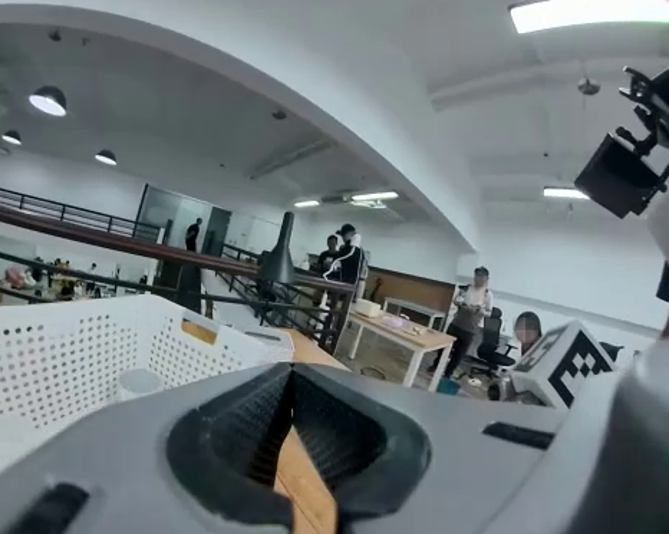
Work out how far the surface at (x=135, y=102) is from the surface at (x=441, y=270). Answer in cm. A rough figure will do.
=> About 684 centimeters
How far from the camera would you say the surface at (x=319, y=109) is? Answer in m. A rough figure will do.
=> About 1.27 meters
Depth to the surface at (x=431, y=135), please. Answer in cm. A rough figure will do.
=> About 239 centimeters
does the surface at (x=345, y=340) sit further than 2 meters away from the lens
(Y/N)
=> Y
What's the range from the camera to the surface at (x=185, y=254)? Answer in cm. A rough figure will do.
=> About 93 centimeters
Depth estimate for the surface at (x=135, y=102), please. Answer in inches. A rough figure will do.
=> About 85 inches
